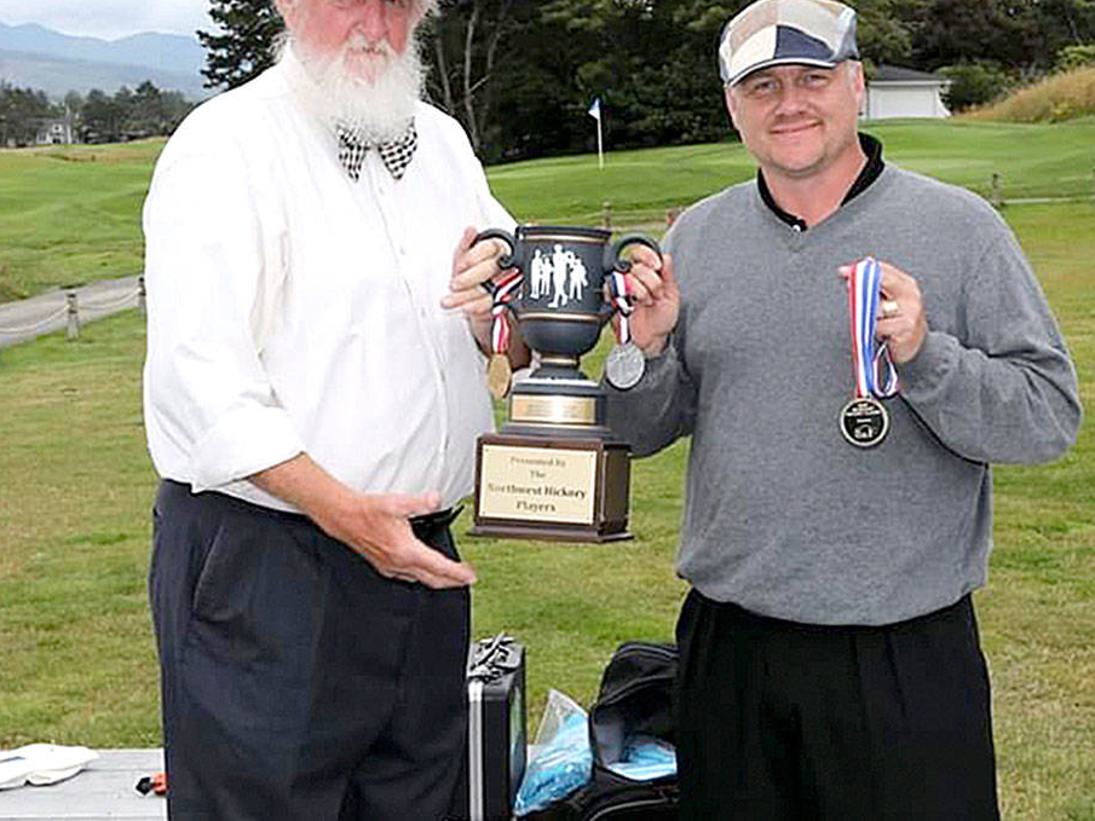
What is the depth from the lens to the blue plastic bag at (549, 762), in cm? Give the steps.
Opposite edges: (551, 690), (520, 820)
Actual size across the view ≈ 29.8 cm
Size in the image = √((551 - 520)² + (820 - 690)²) = 134 px
Focal length ≈ 1620 px
Depth = focal length × actual size / size in the image = 1620 × 29.8 / 134 = 360.3 cm
